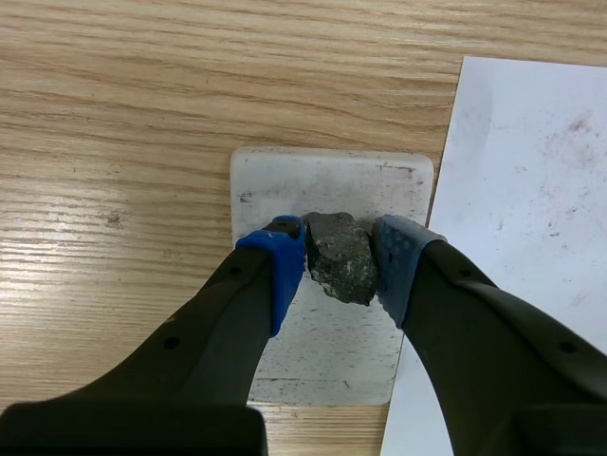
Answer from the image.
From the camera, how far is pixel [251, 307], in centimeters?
It's roughly 10.1 cm from the lens.

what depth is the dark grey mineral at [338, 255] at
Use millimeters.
121 mm.

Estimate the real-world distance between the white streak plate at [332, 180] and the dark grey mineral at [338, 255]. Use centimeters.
Somewhere around 2.5 cm.

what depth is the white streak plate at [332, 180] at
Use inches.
Depth: 4.4 in.

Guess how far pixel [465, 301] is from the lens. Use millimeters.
It's 91 mm away.

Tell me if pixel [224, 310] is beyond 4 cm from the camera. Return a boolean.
true

